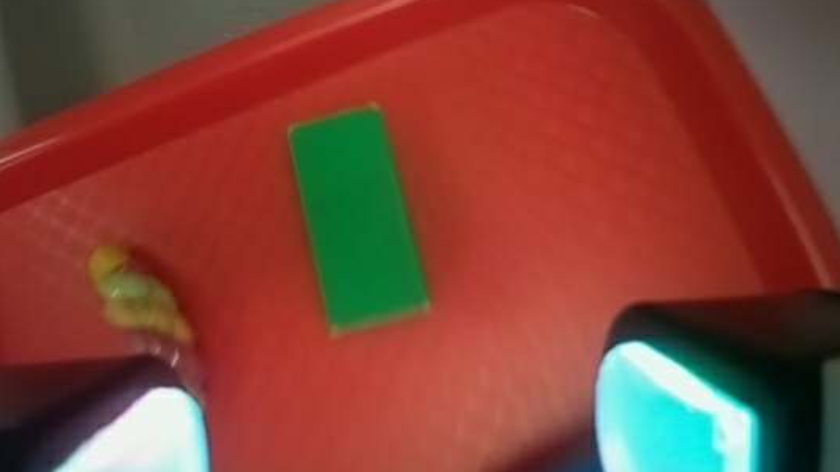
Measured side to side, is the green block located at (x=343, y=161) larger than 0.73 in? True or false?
true
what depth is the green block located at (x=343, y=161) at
Approximately 15.8 cm.
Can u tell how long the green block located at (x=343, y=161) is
About 6.3 cm, I think.
